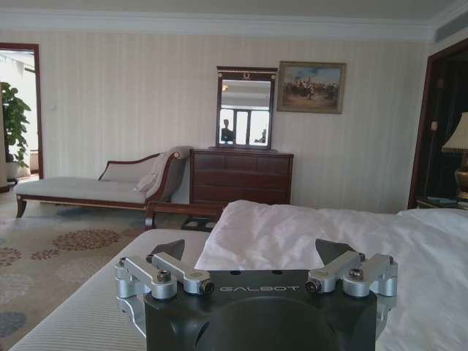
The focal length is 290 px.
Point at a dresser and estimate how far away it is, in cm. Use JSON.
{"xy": [227, 175], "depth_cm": 323.2}
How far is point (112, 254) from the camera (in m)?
2.366
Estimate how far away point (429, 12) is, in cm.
312.6
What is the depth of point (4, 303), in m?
1.639
